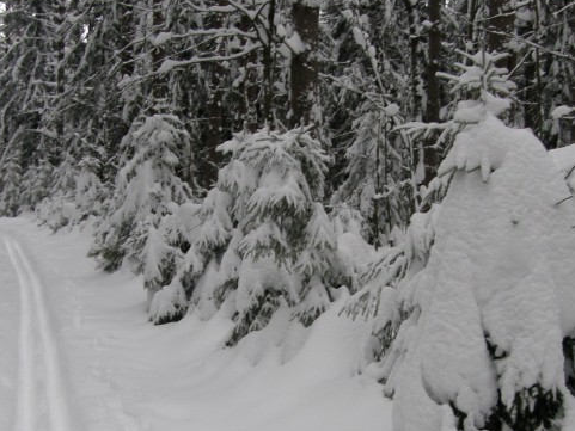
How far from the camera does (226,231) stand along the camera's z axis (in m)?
9.62

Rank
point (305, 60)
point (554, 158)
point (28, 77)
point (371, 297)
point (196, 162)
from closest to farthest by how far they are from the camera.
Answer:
point (554, 158)
point (371, 297)
point (305, 60)
point (196, 162)
point (28, 77)

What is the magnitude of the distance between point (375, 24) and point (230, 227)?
8367 mm

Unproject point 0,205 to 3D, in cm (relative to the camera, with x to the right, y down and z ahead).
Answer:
(-1794, -49, 3958)

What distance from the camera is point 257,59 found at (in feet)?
46.9

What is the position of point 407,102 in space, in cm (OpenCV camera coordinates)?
(307, -286, 1607)

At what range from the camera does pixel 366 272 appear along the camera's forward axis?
585 centimetres

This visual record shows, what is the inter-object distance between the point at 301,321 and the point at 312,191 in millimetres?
1707

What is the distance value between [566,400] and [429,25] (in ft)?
23.7

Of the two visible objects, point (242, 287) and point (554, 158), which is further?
point (242, 287)

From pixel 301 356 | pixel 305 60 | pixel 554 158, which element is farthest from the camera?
pixel 305 60

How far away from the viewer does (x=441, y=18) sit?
12.2m

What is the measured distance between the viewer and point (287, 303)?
309 inches

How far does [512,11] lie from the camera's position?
485 inches

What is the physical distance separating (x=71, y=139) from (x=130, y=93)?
11995 mm

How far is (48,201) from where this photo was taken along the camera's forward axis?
99.9 ft

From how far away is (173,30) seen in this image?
1565cm

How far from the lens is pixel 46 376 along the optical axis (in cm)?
786

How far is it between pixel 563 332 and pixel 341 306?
3.49m

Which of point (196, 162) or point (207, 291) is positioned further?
point (196, 162)

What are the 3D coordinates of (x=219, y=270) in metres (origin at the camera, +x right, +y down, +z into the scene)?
(-1.04, 0.86, 9.52)

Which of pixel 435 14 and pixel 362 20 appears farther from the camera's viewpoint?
pixel 362 20

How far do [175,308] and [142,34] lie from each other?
9418mm
